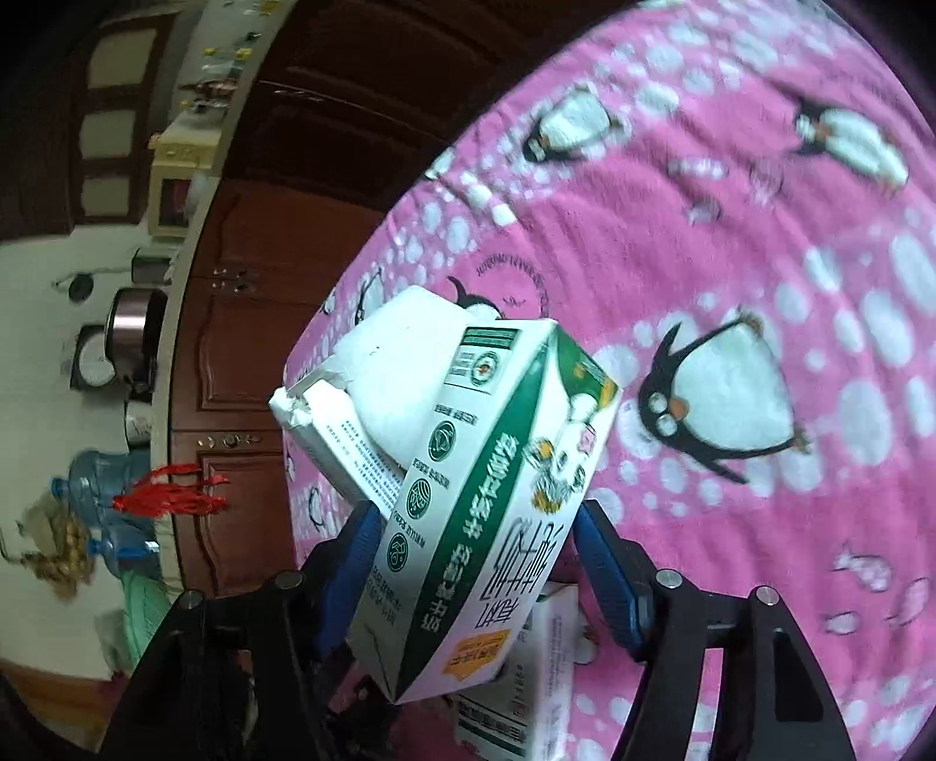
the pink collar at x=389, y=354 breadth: no pink collar in view
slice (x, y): not in frame
